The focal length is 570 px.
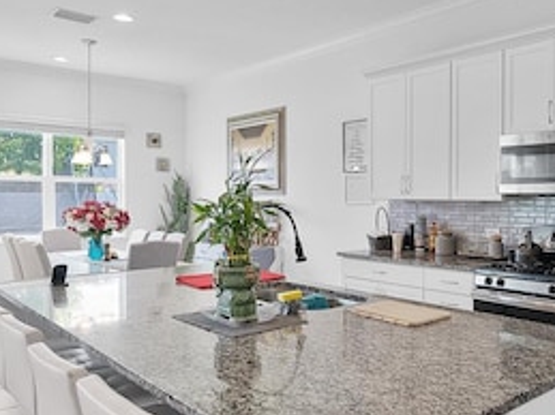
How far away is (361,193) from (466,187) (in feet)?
4.59

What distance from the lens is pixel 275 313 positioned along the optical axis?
6.80 ft

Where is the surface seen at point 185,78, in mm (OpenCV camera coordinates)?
(-1059, -1599, 7307)

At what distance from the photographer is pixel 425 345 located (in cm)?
163

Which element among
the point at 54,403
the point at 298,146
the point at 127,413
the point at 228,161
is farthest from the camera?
the point at 228,161

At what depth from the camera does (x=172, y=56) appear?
6.19 metres

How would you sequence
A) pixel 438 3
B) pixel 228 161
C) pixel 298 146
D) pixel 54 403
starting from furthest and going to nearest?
pixel 228 161
pixel 298 146
pixel 438 3
pixel 54 403

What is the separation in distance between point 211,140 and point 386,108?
334 centimetres

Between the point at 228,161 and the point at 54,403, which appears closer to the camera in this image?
the point at 54,403

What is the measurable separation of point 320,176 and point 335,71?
1.00 meters

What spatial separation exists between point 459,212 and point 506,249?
1.70 ft

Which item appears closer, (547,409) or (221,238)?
(547,409)

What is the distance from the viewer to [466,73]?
373 cm

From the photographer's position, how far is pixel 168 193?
25.4ft

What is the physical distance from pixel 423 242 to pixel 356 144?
1146 millimetres

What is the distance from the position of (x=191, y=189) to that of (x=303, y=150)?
94.6 inches

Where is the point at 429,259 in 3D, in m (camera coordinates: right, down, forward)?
(1.12, 0.38, 3.98)

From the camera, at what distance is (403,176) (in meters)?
4.23

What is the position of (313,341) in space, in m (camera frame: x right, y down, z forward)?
(0.12, 0.40, 1.72)

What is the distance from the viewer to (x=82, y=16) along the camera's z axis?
4.94m

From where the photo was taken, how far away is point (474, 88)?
3681 mm

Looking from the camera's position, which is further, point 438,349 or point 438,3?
point 438,3

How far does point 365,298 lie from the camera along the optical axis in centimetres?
239
